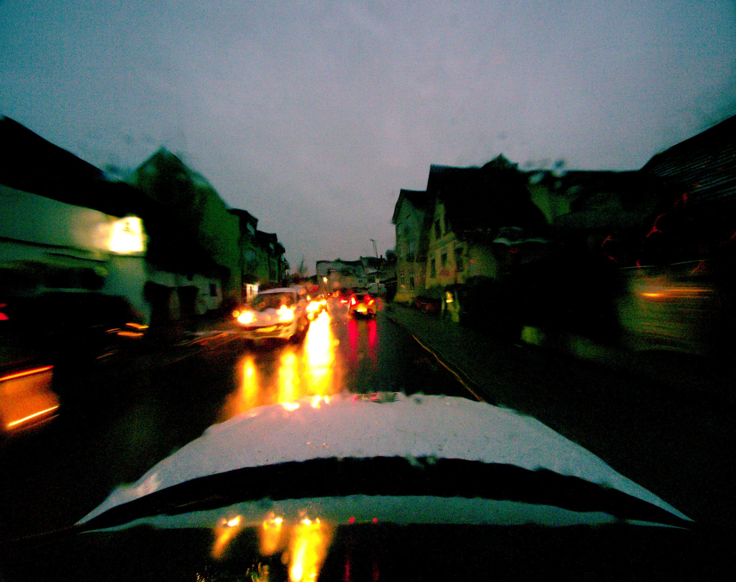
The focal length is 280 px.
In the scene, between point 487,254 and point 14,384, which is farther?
point 487,254

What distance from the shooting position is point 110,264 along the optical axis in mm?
10822

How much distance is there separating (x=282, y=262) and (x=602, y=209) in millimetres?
41789

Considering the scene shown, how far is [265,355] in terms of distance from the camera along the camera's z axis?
8440 millimetres

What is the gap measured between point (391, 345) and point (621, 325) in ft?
16.3

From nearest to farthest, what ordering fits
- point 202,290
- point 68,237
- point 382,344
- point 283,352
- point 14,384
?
point 14,384, point 382,344, point 283,352, point 68,237, point 202,290

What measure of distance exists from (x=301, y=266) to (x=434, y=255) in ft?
109

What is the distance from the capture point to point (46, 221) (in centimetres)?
863

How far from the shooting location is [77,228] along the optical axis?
9.56 m

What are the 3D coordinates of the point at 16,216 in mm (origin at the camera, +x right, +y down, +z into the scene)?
(-10189, -2059, 7874)

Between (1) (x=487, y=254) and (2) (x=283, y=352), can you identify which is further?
(1) (x=487, y=254)

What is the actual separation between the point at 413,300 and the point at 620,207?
51.0 feet

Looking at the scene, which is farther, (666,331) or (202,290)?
(202,290)

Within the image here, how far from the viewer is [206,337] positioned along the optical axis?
9.86 meters

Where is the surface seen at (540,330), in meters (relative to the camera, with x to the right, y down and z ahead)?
(4.09, 0.98, 6.73)

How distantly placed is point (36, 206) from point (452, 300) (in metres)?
14.6

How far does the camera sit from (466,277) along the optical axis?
14.5m

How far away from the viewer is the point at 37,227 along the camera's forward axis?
837 cm

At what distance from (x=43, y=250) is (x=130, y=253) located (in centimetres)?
283

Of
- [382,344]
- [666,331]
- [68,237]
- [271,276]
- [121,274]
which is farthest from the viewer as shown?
[271,276]

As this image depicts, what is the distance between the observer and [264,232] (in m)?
34.3

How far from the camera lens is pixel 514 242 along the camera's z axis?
1282 centimetres

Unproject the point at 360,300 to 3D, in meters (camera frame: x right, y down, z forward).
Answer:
(-0.73, 0.66, 16.03)
